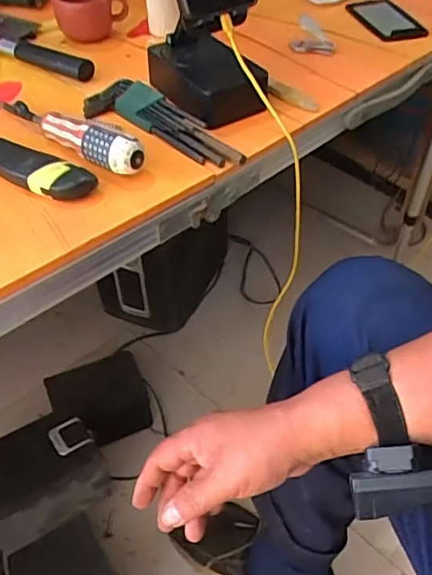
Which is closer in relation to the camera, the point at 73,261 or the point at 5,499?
the point at 73,261

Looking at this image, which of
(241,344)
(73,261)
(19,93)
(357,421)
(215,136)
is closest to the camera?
(357,421)

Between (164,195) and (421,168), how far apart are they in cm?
65.7

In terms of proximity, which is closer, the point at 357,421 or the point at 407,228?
the point at 357,421

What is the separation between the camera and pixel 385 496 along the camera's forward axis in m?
0.357

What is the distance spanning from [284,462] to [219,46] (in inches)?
15.93

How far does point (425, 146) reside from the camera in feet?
3.053

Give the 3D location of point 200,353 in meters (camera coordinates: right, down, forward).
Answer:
(-0.029, 0.127, 1.056)

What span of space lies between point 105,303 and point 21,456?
43.3cm

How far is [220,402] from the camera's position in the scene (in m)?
1.066

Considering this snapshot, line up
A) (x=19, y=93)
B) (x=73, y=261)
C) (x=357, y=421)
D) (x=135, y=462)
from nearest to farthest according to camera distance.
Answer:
(x=357, y=421) → (x=73, y=261) → (x=19, y=93) → (x=135, y=462)

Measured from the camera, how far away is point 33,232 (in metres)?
0.438

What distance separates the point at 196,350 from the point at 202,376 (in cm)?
5.2

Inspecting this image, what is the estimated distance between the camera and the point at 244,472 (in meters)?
0.372

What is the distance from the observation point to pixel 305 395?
39.6 centimetres

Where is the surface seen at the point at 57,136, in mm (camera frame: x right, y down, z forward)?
(-141, -134, 509)

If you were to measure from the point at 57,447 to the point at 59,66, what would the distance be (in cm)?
42.5

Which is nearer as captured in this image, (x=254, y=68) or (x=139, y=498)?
(x=139, y=498)

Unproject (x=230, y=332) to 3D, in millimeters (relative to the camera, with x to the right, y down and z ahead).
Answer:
(29, 89, 1066)

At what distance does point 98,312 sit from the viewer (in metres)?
1.037

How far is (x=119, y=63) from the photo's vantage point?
2.142 ft

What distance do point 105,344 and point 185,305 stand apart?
0.586 feet

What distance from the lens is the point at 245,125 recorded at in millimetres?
548
